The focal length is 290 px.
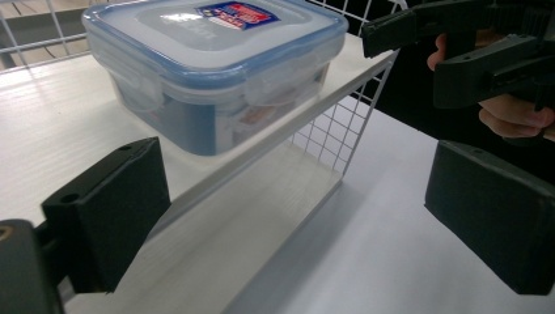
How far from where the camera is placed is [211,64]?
0.362 feet

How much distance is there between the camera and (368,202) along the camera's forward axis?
398 millimetres

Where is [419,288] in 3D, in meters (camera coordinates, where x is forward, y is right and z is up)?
(0.318, 0.160, -0.148)

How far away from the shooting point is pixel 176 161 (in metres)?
0.136

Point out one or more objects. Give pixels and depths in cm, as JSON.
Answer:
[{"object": "container", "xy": [216, 59], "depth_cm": 11.4}]

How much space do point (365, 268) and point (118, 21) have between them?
32.6cm

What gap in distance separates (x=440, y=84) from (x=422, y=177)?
1.163 feet

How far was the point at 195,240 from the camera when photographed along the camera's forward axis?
30.9 cm

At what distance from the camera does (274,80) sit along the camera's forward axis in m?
0.131

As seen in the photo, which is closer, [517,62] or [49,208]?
[49,208]

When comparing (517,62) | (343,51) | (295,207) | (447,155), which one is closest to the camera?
(447,155)

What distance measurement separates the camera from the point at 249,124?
141 mm

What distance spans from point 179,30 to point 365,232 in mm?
321

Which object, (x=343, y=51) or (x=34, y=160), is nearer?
(x=34, y=160)

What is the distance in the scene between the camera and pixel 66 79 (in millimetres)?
182

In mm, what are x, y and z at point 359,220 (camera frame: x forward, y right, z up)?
(375, 108, -83)

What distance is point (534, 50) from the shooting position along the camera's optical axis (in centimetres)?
12.3
